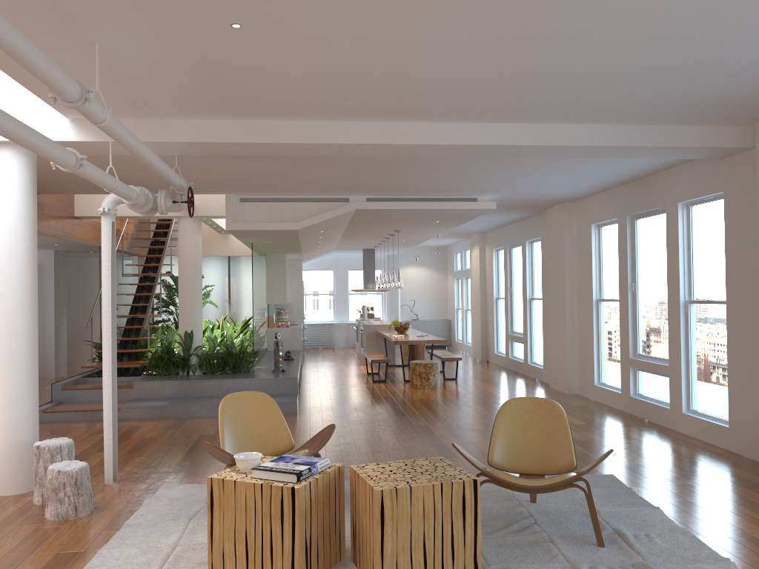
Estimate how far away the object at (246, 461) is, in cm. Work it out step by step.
Endpoints: (233, 456), (263, 456)
True size ≈ 16.0 cm
Apparent size = 263 - 233 = 30 px
Focal length ≈ 660 px
Depth = focal length · true size / apparent size = 660 · 16.0 / 30 = 352.0 cm
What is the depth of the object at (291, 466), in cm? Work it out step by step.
Endpoints: (252, 473), (330, 463)
True size ≈ 41.5 cm
Apparent size = √((330 - 252)² + (473 - 463)²) = 79 px
Depth = focal length · true size / apparent size = 660 · 41.5 / 79 = 346.7 cm
